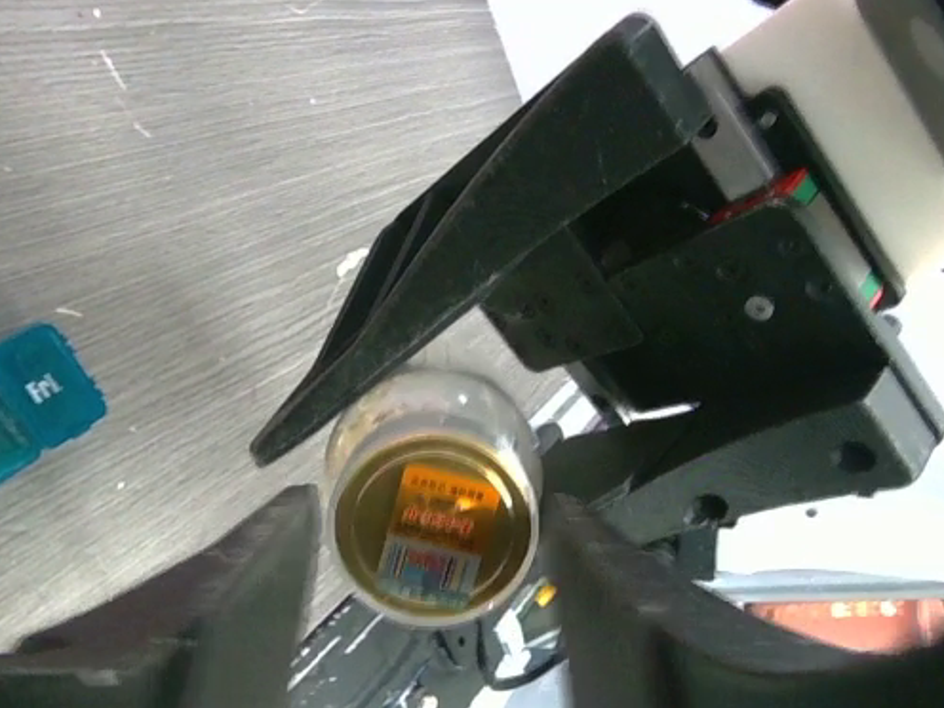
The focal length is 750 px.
What lateral offset do the fingertips have to make up to be aligned with the bottle?
1mm right
